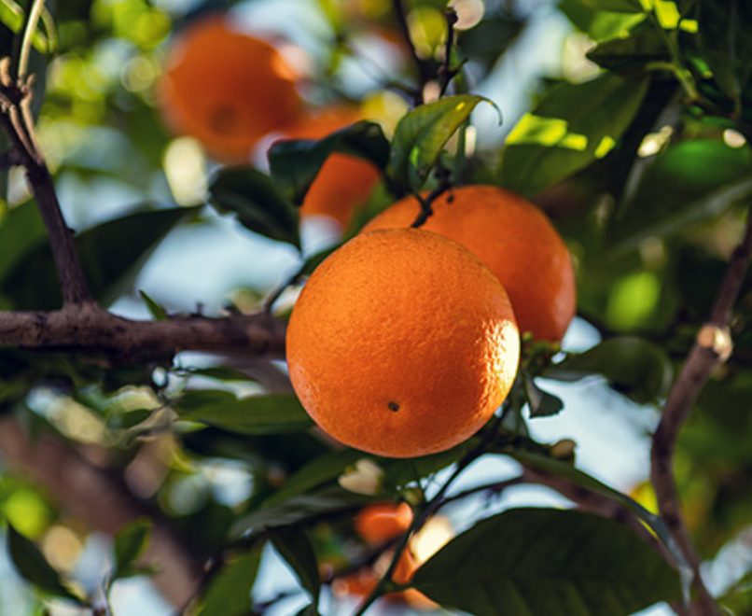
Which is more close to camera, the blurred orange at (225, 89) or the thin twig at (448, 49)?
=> Going with the thin twig.
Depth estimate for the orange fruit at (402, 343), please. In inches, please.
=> I'd estimate 15.6 in.
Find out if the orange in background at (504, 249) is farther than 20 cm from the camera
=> yes
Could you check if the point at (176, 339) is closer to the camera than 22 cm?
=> no
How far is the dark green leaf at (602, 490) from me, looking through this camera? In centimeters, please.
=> 44.3 cm, roughly.
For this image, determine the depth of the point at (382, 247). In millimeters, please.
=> Depth: 412 mm.
